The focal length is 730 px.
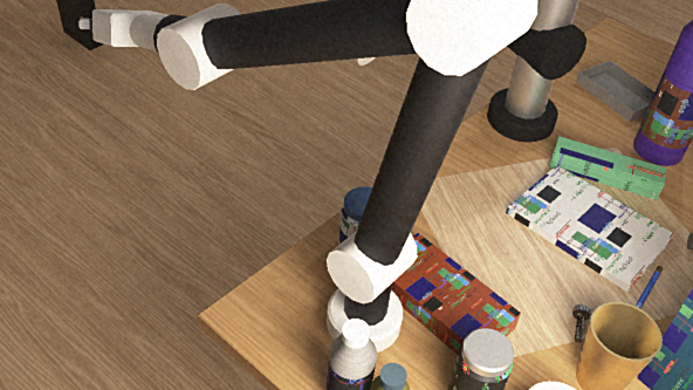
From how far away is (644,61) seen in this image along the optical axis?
149.1cm

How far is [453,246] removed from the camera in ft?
3.576

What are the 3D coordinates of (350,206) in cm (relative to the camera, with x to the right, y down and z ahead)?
(0.6, 1.6, 100.0)

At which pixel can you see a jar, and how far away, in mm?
(479, 377), 808 mm

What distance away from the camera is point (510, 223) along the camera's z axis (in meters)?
1.132

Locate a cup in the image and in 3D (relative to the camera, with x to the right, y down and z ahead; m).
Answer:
(624,340), at (0.354, 0.185, 0.921)

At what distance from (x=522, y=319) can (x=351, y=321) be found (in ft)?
0.998

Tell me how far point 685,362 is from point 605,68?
74.6cm

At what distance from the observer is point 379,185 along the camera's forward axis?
0.762 metres

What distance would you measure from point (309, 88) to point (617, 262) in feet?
5.013

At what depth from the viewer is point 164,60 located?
0.859 metres

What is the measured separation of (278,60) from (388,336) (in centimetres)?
38.5

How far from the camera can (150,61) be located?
248.0 cm

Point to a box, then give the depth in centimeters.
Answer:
[450,298], 97.3 centimeters

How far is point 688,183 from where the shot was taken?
122.7 centimetres

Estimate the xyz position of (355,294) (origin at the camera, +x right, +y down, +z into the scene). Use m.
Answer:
(0.011, 0.119, 0.876)

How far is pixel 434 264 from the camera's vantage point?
3.328 feet
